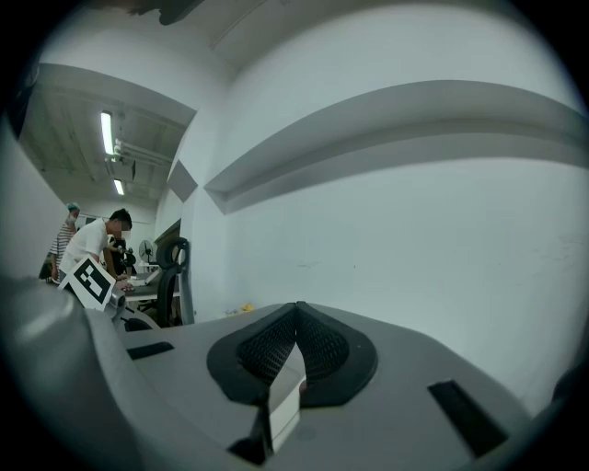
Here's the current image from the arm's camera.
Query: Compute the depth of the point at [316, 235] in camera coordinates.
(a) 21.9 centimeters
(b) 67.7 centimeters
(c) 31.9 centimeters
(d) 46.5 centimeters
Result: d
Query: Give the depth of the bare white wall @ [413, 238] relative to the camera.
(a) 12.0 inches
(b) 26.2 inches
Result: a
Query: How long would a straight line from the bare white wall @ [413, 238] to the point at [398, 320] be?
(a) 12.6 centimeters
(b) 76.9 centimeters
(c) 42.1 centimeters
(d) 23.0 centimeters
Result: d
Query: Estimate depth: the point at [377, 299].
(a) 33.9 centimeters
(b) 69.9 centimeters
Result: a
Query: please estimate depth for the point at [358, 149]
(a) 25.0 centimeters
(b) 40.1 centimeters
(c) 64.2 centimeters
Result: b
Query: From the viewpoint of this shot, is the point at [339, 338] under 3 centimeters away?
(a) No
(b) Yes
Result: a
